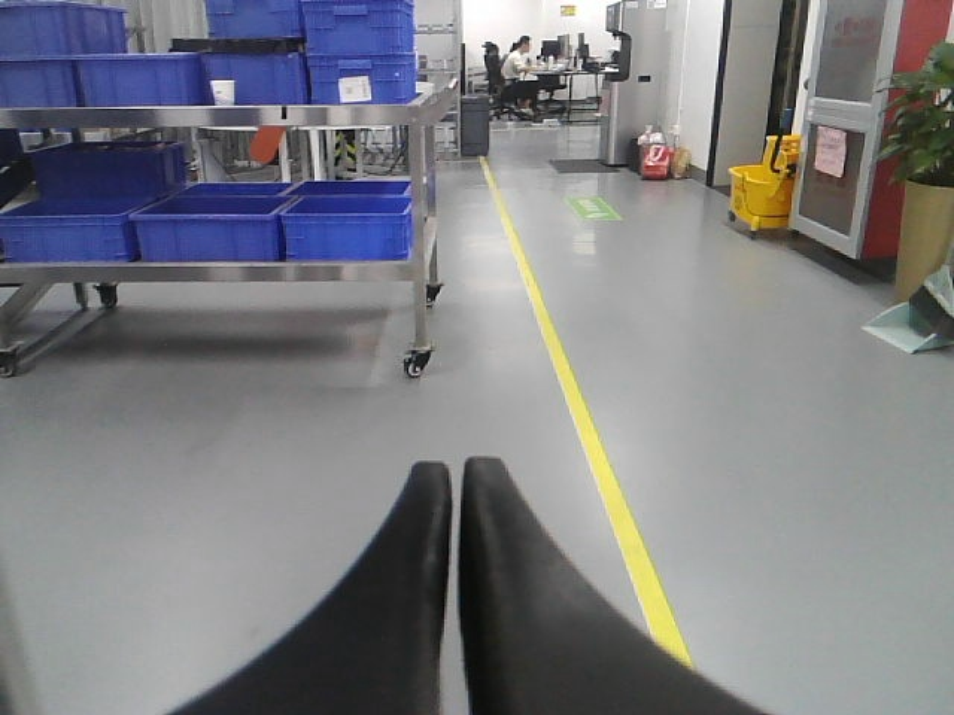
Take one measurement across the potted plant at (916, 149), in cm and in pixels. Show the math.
Physical span ≈ 81.3 cm
Endpoints: (916, 72), (916, 289)
Apparent span = 289 − 72 = 217 px
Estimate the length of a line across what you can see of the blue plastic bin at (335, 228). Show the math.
Physical span ≈ 40.1 cm
Endpoints: (285, 228), (412, 228)
Apparent span = 412 − 285 = 127 px
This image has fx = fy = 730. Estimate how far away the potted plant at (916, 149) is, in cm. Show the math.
Depth = focal length × physical span ÷ apparent span = 730 × 81.3 ÷ 217 = 273.5 cm
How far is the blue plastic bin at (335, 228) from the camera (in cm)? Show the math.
Depth = focal length × physical span ÷ apparent span = 730 × 40.1 ÷ 127 = 230.5 cm
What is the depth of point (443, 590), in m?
0.081
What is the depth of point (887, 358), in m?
2.571
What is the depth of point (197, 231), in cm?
231.5
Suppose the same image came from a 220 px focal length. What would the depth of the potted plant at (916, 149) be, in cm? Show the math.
Depth = focal length × physical span ÷ apparent span = 220 × 81.3 ÷ 217 = 82.4 cm
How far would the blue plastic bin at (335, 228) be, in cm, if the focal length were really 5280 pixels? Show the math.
Depth = focal length × physical span ÷ apparent span = 5280 × 40.1 ÷ 127 = 1667.1 cm
